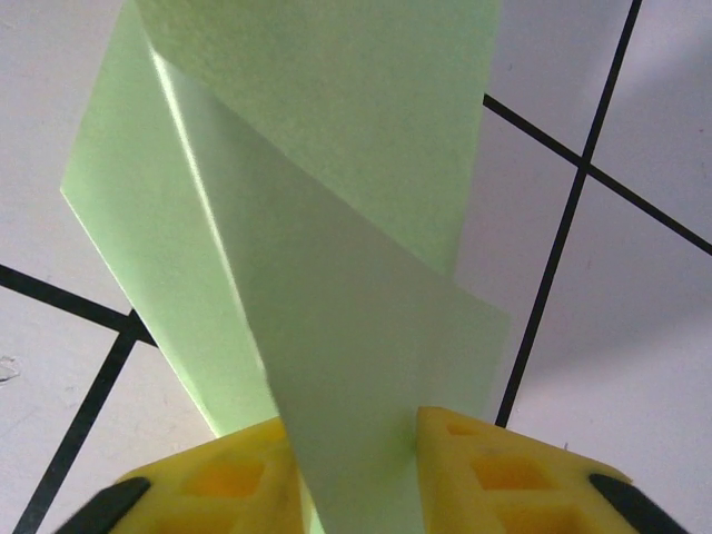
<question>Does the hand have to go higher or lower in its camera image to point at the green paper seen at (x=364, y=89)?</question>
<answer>up</answer>
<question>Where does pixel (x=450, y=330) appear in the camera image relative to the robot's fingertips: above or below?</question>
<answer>above</answer>
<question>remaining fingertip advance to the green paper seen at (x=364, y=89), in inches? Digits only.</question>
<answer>2.2</answer>
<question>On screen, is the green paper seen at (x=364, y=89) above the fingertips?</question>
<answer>yes</answer>
